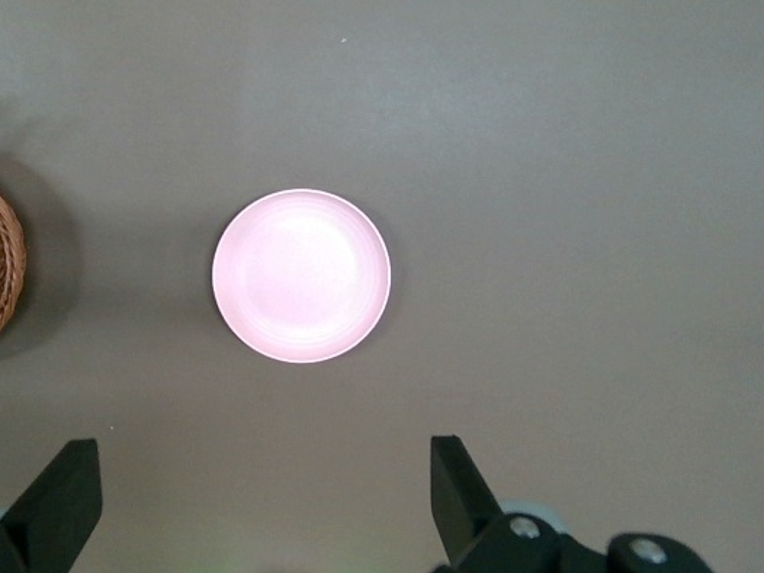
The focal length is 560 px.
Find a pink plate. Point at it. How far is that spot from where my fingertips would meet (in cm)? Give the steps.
Where the fingertips would meet: at (265, 447), depth ≈ 16.4 cm
Pink plate: at (301, 269), depth ≈ 63.8 cm
Ahead = object depth - fingertip depth = 63.8 - 16.4 = 47.4 cm
Right of the fingertips ≈ 0.9 cm
Down from the fingertips ≈ -3.0 cm
Straight-line distance = √(ahead² + right² + down²) = √(47.4² + 0.9² + (-3.0)²) = 47.5 cm
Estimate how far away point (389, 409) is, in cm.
67.0
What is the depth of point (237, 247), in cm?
62.7
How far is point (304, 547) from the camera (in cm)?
70.1
